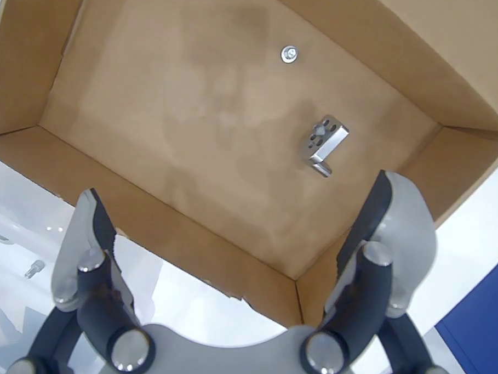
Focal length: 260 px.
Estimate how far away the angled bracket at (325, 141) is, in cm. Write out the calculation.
Actual span ~ 4.0 cm
Edge pixels: (311, 166), (339, 121)
Apparent span = sqrt((339 - 311)**2 + (166 - 121)**2) = 53 px
Distance = focal length * actual span / apparent span = 260 * 4.0 / 53 = 19.6 cm
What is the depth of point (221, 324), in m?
0.311
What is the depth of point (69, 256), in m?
0.090
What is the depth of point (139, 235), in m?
0.208
